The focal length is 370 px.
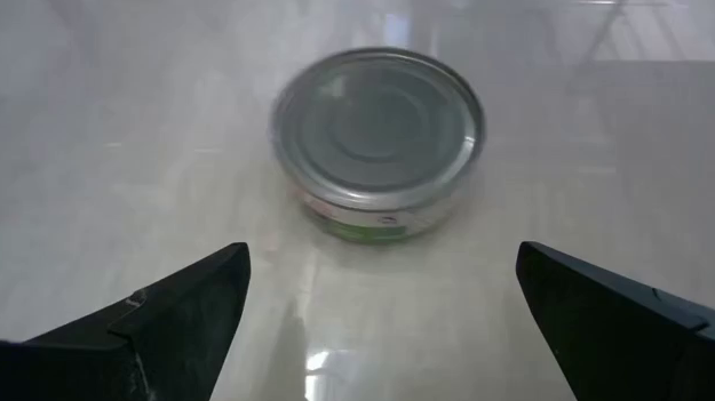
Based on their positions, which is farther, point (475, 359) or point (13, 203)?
point (13, 203)

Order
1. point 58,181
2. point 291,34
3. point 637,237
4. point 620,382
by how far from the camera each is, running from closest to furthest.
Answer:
point 620,382 → point 637,237 → point 58,181 → point 291,34

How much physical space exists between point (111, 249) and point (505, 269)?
0.555 feet

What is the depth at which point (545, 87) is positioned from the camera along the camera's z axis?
203mm

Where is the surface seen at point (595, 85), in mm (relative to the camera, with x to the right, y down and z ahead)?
(131, -64, 203)

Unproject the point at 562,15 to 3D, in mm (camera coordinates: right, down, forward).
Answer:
(130, -117, 234)

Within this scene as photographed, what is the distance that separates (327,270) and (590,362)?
0.324 ft

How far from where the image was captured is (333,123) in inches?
5.84

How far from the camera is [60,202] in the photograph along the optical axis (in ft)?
0.577

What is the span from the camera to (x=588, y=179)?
0.568 ft

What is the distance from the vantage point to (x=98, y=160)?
188mm

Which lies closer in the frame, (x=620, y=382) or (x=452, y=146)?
(x=620, y=382)

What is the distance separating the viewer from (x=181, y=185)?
179 millimetres

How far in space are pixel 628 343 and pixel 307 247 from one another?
0.117 m

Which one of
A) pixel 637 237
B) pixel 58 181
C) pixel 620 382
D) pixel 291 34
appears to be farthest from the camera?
pixel 291 34

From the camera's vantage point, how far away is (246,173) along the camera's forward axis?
18.1cm

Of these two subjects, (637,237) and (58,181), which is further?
(58,181)

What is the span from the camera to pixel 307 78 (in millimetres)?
160

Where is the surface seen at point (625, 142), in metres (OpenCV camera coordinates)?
(0.133, -0.029, 0.183)

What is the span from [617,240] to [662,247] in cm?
1.8

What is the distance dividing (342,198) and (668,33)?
23.6 cm

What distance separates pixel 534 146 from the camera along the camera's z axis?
0.602 ft
